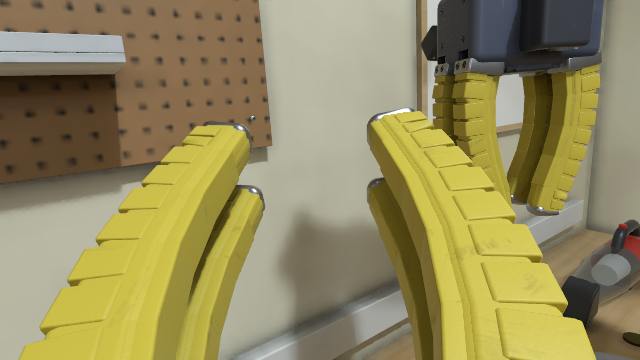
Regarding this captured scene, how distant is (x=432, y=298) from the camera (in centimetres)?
7.7

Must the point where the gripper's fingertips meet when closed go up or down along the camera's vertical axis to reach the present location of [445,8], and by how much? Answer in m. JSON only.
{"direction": "up", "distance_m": 0.115}

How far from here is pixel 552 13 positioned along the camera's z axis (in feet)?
0.66

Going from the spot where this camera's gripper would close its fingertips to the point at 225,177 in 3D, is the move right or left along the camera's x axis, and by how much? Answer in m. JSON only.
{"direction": "left", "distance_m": 0.028}

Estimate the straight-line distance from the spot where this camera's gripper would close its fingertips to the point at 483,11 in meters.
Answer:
0.16

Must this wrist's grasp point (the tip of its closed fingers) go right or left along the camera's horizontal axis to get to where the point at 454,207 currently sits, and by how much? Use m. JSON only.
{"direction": "right", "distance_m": 0.036}

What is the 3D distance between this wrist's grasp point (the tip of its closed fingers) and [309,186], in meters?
0.43

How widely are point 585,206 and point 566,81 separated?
4.148ft

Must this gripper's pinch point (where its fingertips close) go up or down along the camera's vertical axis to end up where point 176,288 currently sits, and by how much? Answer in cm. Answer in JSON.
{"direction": "down", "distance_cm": 2.8}

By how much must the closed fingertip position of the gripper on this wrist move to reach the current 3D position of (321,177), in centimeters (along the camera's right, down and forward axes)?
(0.6, 0.0, 44.3)

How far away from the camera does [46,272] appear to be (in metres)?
0.40

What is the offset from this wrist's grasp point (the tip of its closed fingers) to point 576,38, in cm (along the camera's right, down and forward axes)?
(15.0, -7.7, 6.0)

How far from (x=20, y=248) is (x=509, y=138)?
963mm

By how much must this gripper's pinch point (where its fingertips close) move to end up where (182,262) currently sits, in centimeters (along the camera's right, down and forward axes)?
(-3.0, 2.4, -5.9)

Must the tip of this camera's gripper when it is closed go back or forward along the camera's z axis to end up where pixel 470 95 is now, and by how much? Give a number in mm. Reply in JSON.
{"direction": "forward", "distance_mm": 83}

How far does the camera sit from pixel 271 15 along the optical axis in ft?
1.65

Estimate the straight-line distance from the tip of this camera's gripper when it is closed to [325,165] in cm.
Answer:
44.4

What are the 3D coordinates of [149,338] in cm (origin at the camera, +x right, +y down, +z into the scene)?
(-3.2, 3.0, 6.7)

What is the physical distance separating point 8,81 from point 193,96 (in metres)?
0.17

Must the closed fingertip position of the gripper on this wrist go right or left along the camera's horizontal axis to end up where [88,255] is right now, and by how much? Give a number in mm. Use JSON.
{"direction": "left", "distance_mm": 51}
